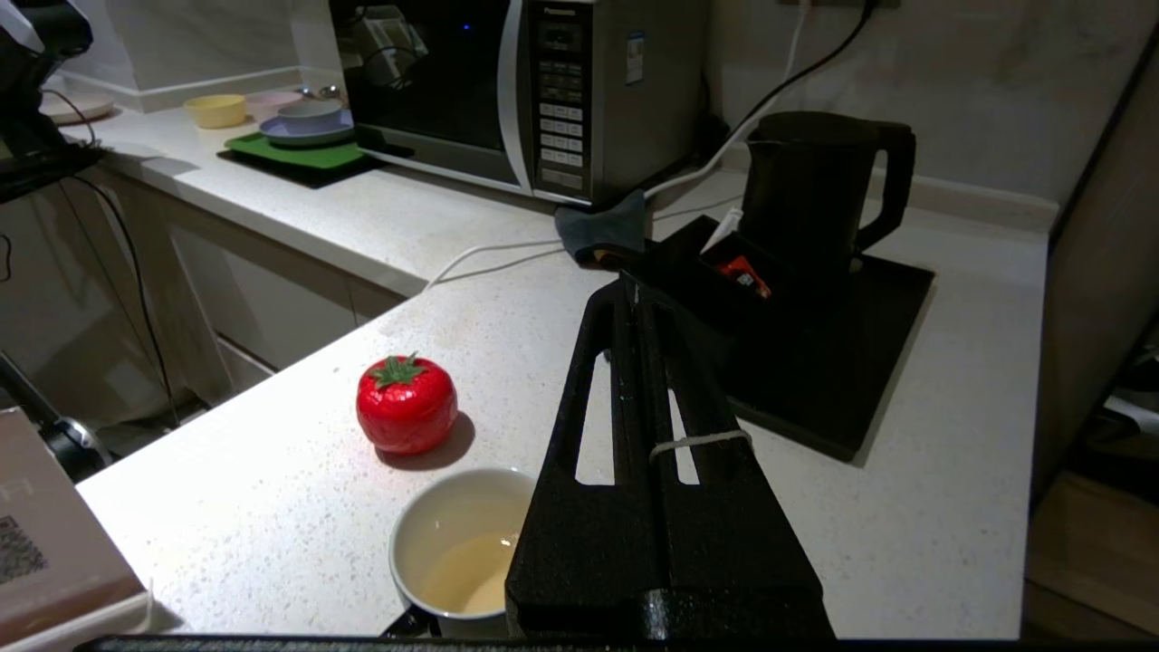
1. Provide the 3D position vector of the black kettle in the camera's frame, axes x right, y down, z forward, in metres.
(0.220, -0.178, 0.552)
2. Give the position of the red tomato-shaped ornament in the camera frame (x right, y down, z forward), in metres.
(-0.129, 0.047, 0.437)
